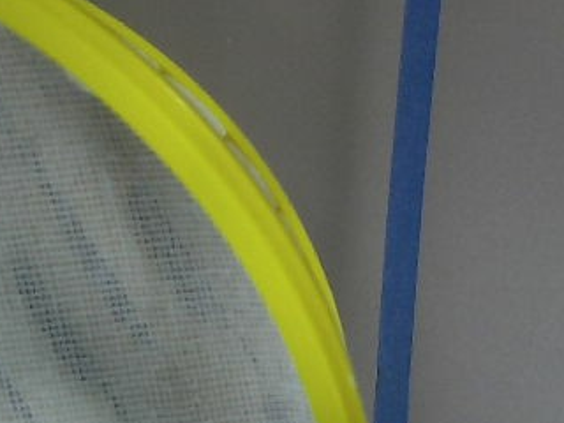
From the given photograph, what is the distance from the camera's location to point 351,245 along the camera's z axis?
23.4 centimetres

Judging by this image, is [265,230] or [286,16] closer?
[265,230]

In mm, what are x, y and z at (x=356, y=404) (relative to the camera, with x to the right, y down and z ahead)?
(12, 31, 131)

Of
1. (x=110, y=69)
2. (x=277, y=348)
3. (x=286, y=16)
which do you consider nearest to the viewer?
(x=110, y=69)

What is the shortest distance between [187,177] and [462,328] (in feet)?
0.450

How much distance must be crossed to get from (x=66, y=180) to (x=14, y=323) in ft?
0.106

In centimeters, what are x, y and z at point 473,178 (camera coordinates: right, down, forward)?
(5.5, -0.9, 23.3)

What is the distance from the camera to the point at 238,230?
0.126 meters

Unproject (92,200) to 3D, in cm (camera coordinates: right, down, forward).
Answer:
(-3.9, -0.2, 16.7)

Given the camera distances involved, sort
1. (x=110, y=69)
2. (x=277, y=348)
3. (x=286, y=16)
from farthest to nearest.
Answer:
(x=286, y=16), (x=277, y=348), (x=110, y=69)

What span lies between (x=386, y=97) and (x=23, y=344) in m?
0.118

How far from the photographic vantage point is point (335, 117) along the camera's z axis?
0.230 m

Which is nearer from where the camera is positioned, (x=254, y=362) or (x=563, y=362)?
(x=254, y=362)

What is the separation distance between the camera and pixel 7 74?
0.163 meters

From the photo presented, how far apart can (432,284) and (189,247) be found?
0.095 meters

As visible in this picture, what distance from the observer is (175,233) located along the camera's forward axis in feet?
0.543

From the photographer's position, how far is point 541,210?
0.235m

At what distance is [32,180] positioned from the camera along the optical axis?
0.549 feet

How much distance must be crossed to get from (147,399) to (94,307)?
0.022 metres

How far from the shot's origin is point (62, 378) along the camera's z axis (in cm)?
17.3

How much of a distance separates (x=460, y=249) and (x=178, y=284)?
100 mm

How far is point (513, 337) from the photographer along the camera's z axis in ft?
0.783

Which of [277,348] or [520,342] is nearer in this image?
[277,348]
